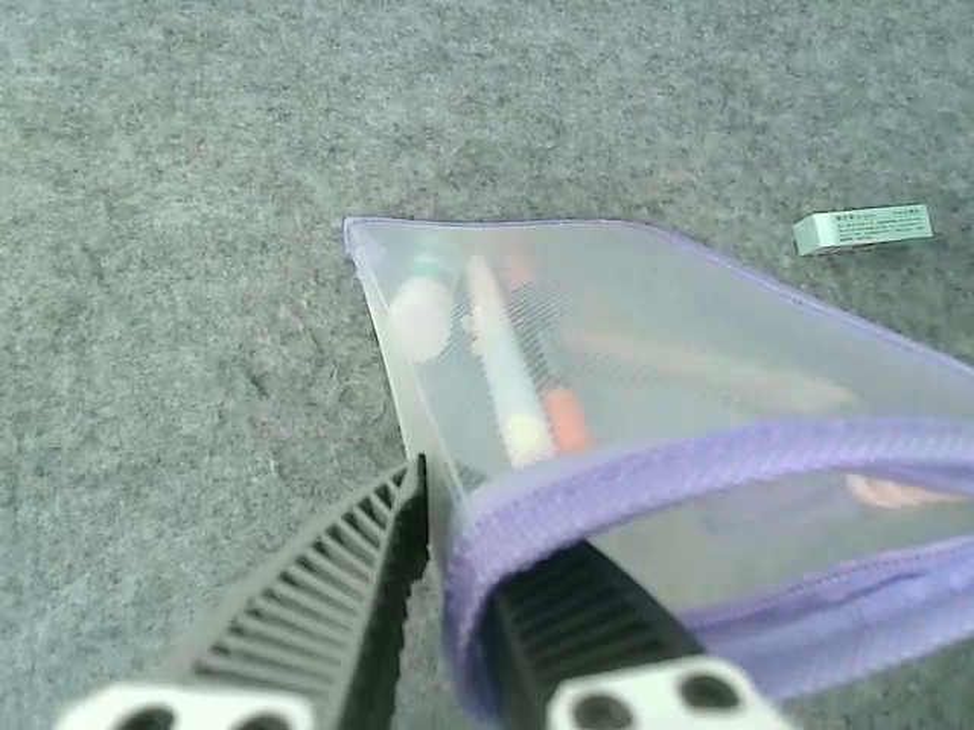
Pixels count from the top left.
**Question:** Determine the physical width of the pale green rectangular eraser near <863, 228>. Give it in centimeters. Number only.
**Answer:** 1.7

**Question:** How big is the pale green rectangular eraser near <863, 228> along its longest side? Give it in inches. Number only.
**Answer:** 2.4

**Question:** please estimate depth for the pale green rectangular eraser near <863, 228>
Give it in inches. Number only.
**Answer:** 12.1

